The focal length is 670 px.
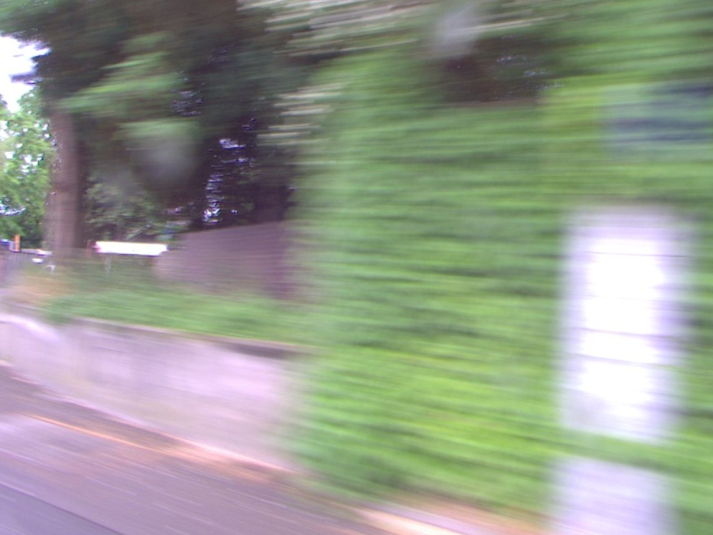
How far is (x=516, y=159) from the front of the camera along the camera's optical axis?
440cm

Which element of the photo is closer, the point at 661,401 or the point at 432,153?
the point at 661,401

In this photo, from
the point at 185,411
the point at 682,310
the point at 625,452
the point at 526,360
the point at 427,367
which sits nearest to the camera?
the point at 625,452

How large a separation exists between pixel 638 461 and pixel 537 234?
147cm

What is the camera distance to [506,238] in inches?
174

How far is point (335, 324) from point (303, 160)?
137 inches

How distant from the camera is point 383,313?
15.2 feet

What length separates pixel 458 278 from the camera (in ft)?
14.9

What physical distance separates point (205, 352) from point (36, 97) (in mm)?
4315

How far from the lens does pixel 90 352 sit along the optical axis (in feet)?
22.7

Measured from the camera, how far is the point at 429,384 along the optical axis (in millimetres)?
4511

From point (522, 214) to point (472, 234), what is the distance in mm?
364

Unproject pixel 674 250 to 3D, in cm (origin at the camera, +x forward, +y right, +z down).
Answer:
(387, 183, -9)

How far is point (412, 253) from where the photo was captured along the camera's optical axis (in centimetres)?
472

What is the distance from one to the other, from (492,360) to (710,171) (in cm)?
171

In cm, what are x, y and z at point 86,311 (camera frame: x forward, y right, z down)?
(732, -293, 46)

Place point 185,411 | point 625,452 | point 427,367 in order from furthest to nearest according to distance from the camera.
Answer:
1. point 185,411
2. point 427,367
3. point 625,452

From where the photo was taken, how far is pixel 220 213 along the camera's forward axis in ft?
67.3

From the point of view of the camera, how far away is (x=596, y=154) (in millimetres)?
3586

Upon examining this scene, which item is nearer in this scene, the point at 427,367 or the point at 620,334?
the point at 620,334

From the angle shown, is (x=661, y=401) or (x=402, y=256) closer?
(x=661, y=401)

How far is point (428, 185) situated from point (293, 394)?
1.73 meters

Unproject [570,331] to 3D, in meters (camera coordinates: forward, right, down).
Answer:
(4.16, 1.33, 0.39)
